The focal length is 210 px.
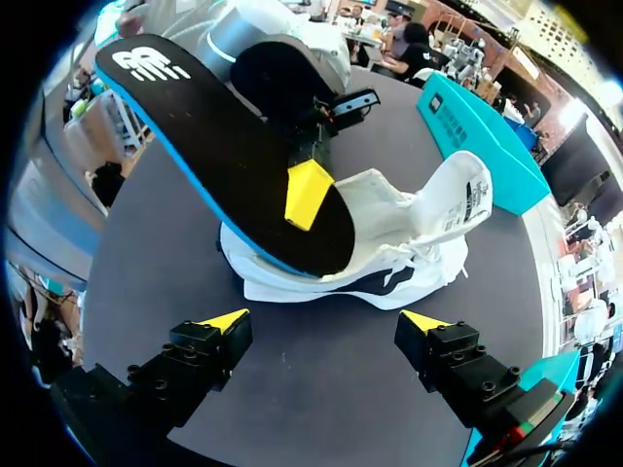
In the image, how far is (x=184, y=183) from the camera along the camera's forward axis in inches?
9.82

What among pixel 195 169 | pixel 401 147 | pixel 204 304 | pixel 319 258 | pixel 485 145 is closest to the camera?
pixel 195 169

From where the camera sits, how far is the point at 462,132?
0.315m

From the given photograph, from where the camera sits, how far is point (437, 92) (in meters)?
0.379

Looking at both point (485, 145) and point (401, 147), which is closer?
point (485, 145)

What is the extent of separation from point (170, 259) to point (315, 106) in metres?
0.236

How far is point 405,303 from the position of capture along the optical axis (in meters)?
0.221

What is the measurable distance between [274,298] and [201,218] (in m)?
0.146

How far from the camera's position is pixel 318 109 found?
13.4 centimetres

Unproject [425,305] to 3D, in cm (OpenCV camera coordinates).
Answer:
(13.4, 8.7, 23.9)

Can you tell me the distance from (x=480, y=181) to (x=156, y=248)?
34.8cm

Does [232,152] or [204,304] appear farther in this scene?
[204,304]

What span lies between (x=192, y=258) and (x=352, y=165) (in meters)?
0.272

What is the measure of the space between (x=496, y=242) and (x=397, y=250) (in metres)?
0.358

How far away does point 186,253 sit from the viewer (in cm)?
21.1

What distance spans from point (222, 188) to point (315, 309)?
172 millimetres

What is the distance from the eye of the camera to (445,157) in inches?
15.02

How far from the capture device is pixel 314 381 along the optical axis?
0.181m

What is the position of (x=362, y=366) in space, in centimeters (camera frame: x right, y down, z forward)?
(4.2, 14.3, 19.6)

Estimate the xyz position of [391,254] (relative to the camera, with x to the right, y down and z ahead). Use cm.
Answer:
(4.7, 1.1, 14.0)

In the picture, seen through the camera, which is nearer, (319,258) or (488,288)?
(319,258)

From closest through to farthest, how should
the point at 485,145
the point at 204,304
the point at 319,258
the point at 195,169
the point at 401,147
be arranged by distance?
1. the point at 195,169
2. the point at 319,258
3. the point at 204,304
4. the point at 485,145
5. the point at 401,147

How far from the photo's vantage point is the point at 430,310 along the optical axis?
0.237 metres
